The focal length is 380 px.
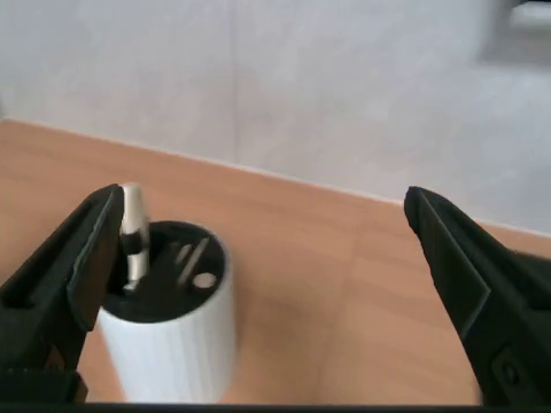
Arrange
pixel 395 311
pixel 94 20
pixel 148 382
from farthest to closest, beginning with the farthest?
1. pixel 94 20
2. pixel 395 311
3. pixel 148 382

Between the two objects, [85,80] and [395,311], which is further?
[85,80]

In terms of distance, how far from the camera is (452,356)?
552 millimetres

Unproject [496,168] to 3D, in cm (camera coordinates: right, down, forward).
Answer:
(41.3, -7.3, 74.4)

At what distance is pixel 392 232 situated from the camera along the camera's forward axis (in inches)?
30.27

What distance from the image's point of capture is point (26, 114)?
1.043 meters

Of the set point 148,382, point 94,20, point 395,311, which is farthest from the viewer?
point 94,20

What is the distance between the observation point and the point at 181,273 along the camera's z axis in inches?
15.21

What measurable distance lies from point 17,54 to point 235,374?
0.988 meters

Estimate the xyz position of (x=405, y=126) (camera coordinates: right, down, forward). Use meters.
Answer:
(0.248, -0.154, 0.747)

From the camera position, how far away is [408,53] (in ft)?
2.210

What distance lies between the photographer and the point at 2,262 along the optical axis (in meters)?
0.654

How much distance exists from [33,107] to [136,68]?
0.412 metres

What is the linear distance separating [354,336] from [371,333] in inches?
1.07

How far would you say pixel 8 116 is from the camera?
1.075 meters

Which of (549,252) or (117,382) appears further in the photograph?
(549,252)

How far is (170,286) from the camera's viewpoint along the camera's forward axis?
0.371m

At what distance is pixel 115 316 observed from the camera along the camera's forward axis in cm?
33.9

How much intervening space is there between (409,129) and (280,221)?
0.307 metres

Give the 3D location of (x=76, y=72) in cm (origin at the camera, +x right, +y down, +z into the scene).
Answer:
(-50.7, -34.1, 90.5)

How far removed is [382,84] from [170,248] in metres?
0.513

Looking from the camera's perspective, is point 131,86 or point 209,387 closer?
point 209,387

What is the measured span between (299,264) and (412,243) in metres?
0.229
